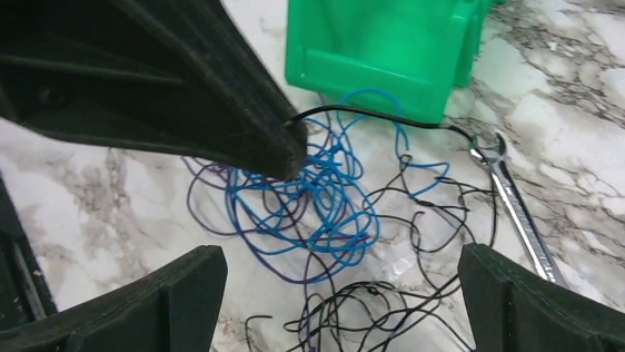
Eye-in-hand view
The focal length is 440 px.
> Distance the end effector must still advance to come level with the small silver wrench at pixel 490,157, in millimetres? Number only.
127
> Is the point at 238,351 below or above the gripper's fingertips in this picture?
below
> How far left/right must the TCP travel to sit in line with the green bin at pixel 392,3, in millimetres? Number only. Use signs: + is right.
36
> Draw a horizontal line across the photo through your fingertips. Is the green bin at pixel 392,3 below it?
no
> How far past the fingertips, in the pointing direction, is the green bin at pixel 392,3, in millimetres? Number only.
281
